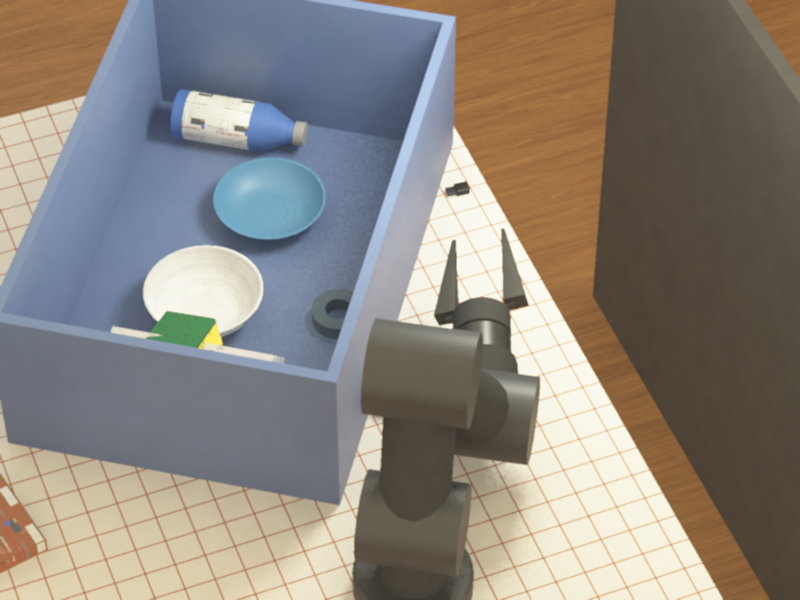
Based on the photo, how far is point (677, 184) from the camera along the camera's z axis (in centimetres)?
374.9

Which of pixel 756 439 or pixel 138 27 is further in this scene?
pixel 756 439

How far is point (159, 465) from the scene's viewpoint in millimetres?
3094

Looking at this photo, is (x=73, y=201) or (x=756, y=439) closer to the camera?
(x=73, y=201)

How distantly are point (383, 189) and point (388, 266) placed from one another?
299 mm

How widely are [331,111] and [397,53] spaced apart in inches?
5.87

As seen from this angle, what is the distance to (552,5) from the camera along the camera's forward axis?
4.702 m

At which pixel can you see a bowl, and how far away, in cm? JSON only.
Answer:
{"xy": [205, 286], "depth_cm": 328.4}

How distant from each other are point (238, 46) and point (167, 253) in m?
0.286

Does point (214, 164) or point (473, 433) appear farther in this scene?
point (214, 164)

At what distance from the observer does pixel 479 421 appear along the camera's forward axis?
290.0 centimetres

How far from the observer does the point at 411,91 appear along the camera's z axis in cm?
338.7

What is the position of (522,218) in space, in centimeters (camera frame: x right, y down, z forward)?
(19.9, -13.3, 436.2)

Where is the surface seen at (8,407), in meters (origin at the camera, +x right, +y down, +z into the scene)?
(-0.450, 0.123, 3.079)

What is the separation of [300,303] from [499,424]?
16.17 inches

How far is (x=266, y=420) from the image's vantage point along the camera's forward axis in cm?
298.4

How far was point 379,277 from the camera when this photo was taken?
10.063 ft

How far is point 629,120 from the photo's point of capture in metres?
3.863
